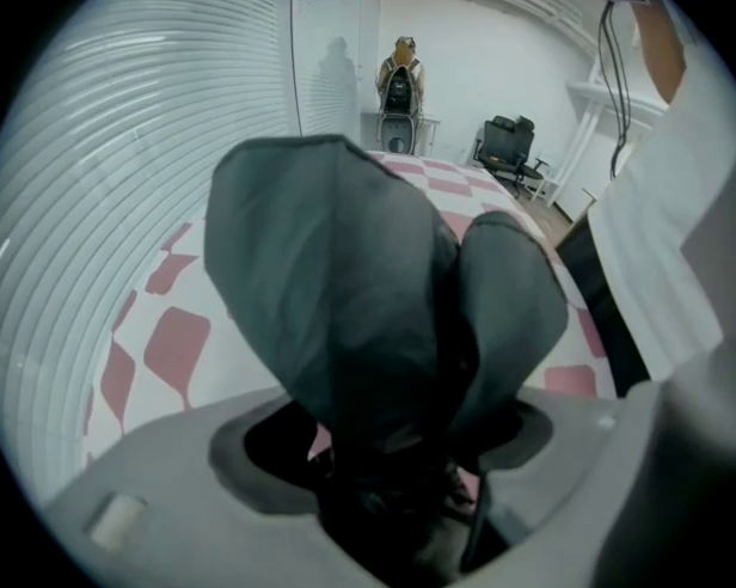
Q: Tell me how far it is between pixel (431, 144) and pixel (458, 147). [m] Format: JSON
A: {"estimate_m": 0.43}
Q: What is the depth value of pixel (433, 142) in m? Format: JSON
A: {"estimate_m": 2.09}
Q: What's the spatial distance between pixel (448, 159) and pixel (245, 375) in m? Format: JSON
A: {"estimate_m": 3.30}
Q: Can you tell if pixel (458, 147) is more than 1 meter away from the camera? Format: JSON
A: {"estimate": true}
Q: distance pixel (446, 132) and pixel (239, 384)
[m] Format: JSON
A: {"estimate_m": 3.26}
